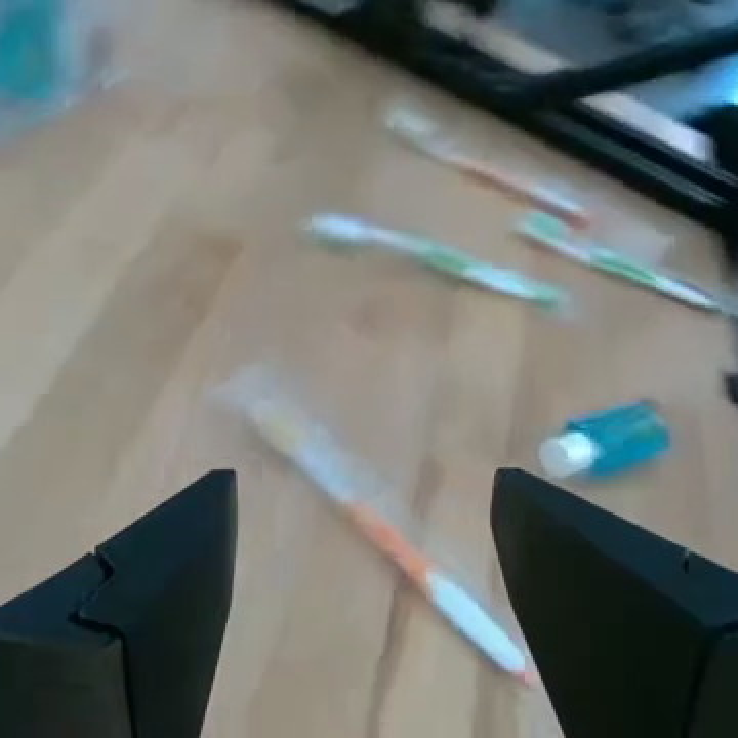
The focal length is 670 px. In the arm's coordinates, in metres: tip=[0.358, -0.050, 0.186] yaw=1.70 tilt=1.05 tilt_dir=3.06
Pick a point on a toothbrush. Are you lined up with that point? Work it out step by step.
Toothbrush: at (343, 232)
Spot straight below the gripper: (153, 715)
Error right in the picture ~ 0.080 m
Error up in the picture ~ 0.289 m
Picture right, in the arm's axes = (cos(yaw), sin(yaw)) = (cos(1.70), sin(1.70)) = (-0.129, 0.992)
Picture up, in the arm's axes = (-sin(yaw), cos(yaw)) = (-0.992, -0.129)
Move = error right * picture right + error up * picture up = 0.080 * (-0.129, 0.992) + 0.289 * (-0.992, -0.129) = (-0.297, 0.042) m
New position = tip + move = (0.358, -0.050) + (-0.297, 0.042) = (0.061, -0.008) m
Length of the move = sqrt((-0.297)**2 + 0.042**2) = 0.300 m
Lined up (within 0.02 m)? 0.300 >= 0.02, so no
